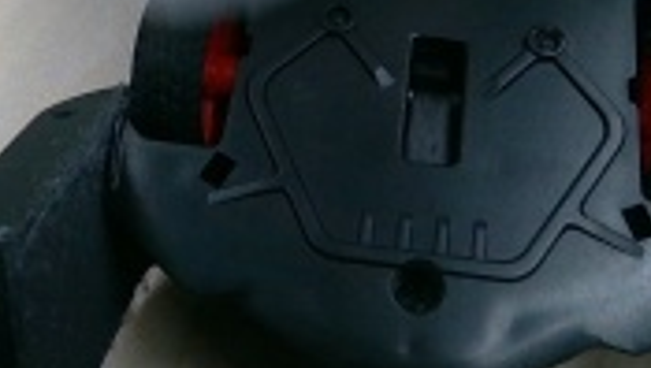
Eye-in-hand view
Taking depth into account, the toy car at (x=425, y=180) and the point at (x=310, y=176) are 11 mm apart.
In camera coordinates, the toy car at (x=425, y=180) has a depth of 76 mm.
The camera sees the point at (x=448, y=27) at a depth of 81 mm.
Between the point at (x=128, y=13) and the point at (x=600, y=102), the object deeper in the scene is the point at (x=128, y=13).
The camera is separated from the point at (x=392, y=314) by 73 mm.
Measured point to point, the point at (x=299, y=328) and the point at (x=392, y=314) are 8 mm apart.
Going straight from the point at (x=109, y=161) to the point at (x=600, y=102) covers 49 mm.
